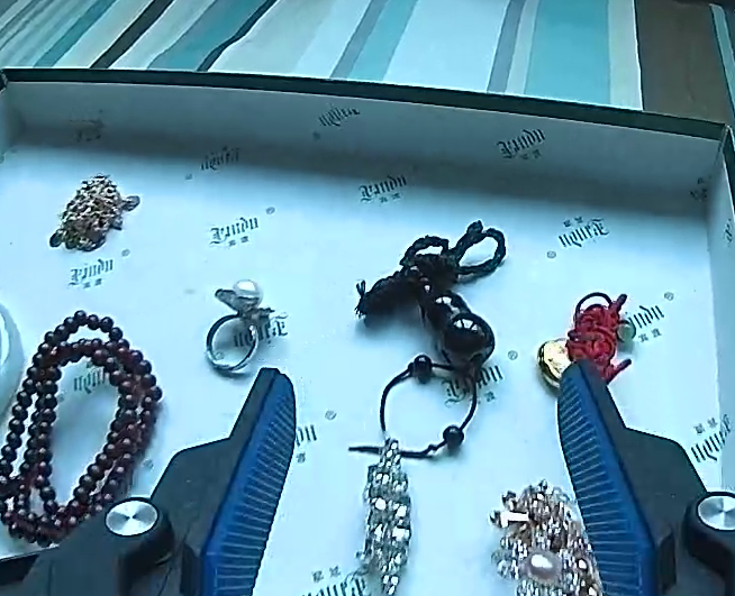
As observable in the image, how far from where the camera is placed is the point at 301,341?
0.748ft

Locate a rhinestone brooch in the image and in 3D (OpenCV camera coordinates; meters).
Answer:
(550, 556), at (0.045, 0.068, 0.164)

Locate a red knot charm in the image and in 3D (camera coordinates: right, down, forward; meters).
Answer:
(592, 330), at (0.070, 0.011, 0.206)

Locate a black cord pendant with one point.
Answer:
[437, 291]

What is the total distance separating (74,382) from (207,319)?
5.4 cm

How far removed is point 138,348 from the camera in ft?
0.76

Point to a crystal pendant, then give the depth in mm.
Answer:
(388, 510), 182 mm

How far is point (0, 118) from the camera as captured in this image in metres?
0.30

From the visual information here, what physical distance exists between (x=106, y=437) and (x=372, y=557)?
0.10 m

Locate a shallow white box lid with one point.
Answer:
(306,117)

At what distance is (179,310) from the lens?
0.789ft

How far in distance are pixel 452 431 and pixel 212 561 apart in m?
0.13

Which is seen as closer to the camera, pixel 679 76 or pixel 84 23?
pixel 679 76

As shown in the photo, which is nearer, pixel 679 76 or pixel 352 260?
pixel 352 260

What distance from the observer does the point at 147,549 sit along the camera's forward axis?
0.08 metres

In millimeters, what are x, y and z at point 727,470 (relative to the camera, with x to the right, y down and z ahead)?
(104, 54, 178)

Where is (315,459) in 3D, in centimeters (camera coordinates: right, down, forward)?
(-1.6, 4.9, 20.2)

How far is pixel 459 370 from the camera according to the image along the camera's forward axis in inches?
8.44

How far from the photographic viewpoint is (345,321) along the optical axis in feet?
0.76

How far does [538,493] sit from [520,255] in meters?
0.09

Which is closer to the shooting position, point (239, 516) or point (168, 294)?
point (239, 516)

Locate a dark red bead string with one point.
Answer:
(83, 422)

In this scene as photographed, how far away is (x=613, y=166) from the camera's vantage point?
24.5 centimetres
